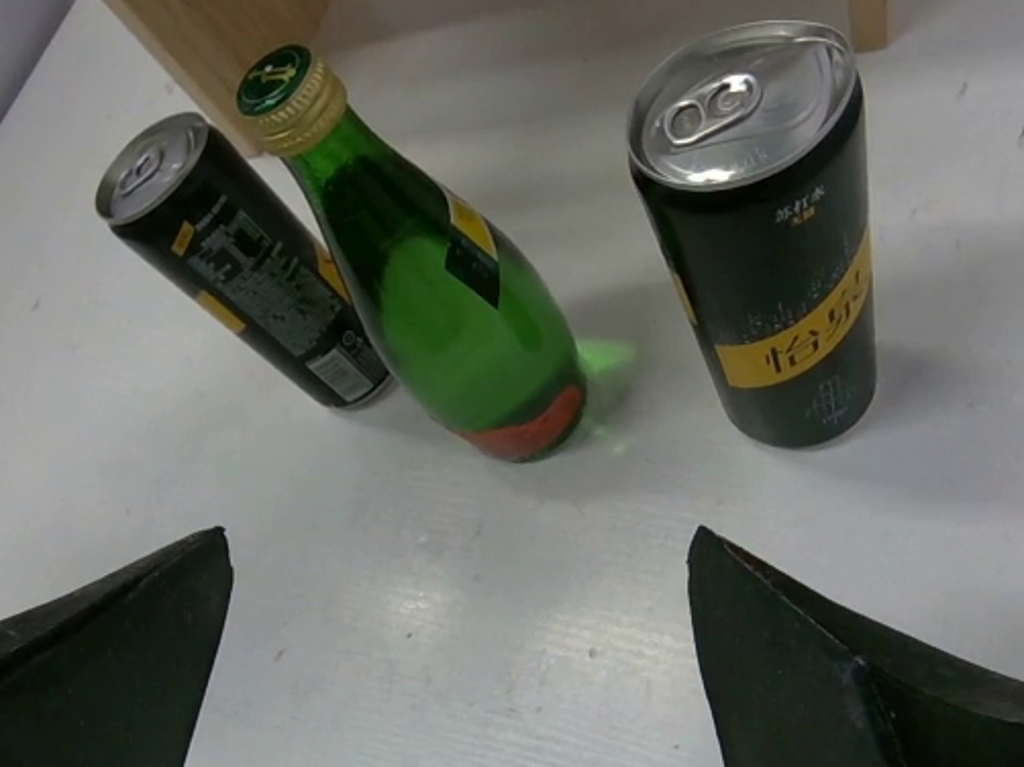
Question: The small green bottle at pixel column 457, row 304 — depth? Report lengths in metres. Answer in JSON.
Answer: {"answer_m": 0.266}

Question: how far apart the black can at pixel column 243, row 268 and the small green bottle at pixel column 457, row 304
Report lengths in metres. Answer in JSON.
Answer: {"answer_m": 0.106}

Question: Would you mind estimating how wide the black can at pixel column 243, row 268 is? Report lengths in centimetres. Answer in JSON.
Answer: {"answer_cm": 5.4}

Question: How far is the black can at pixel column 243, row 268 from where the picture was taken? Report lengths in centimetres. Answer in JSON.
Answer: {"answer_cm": 32.0}

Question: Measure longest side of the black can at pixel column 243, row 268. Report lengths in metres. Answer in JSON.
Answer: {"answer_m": 0.152}

